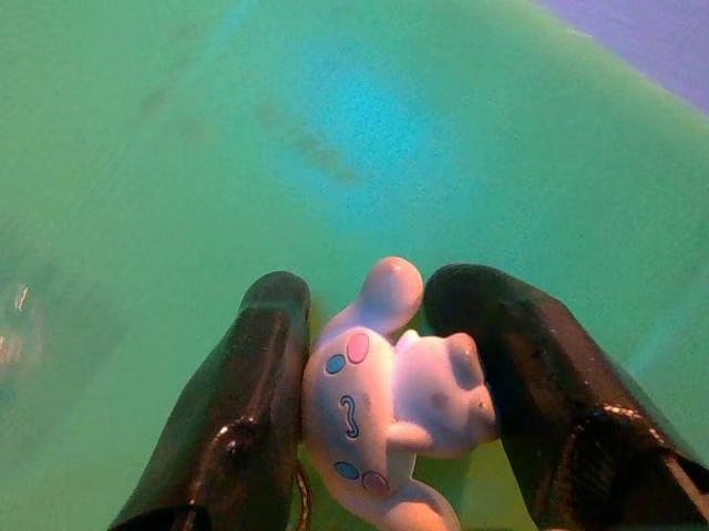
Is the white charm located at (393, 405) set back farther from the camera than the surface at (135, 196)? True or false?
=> False.
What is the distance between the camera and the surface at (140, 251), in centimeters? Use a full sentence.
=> The estimated depth of the surface at (140, 251) from the camera is 11.8 cm.
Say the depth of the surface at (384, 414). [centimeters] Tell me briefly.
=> The depth of the surface at (384, 414) is 7.7 cm.
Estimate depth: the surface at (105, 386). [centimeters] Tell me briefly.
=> The depth at the surface at (105, 386) is 11.4 cm.
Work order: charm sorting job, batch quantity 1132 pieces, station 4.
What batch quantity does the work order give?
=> The batch quantity is 1132 pieces.
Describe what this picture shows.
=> Two dark gripper fingers hold a small, pale cartoon-like figure lying sideways over a green surface.
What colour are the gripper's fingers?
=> The gripper's fingers are black.
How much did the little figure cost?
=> Can't tell from the photo.
